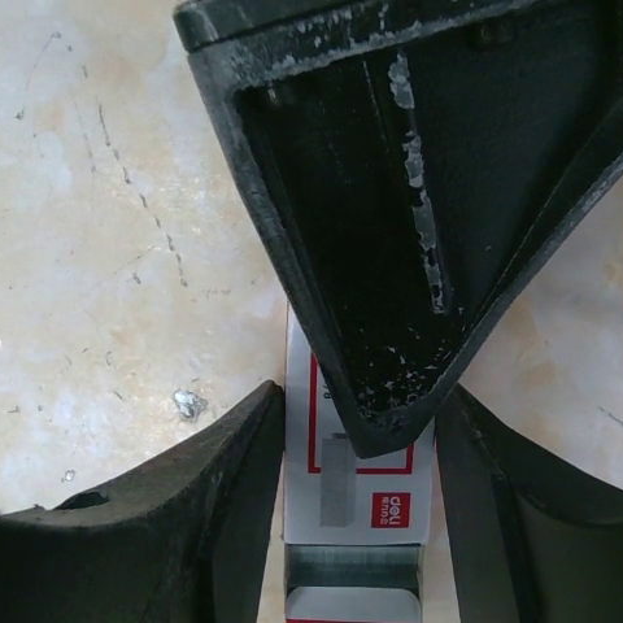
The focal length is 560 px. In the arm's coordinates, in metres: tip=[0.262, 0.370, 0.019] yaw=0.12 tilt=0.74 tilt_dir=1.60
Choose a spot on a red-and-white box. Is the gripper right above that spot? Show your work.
Red-and-white box: at (354, 500)
Spot straight below the gripper: (361, 392)
Offset right in the image ≈ -0.002 m
Offset up in the image ≈ -0.029 m
Image right, in the arm's axes = (cos(yaw), sin(yaw)) = (cos(0.12), sin(0.12)) = (0.993, 0.120)
Image up, in the arm's axes = (-sin(yaw), cos(yaw)) = (-0.120, 0.993)
Move = offset right × image right + offset up × image up = -0.002 × (0.993, 0.120) + (-0.029) × (-0.120, 0.993) = (0.001, -0.029) m
New position = tip + move = (0.262, 0.370) + (0.001, -0.029) = (0.263, 0.341) m
Distance to move = √(0.001² + (-0.029)²) = 0.029 m
Lined up (within 0.02 m)? 0.029 ≥ 0.02, so no
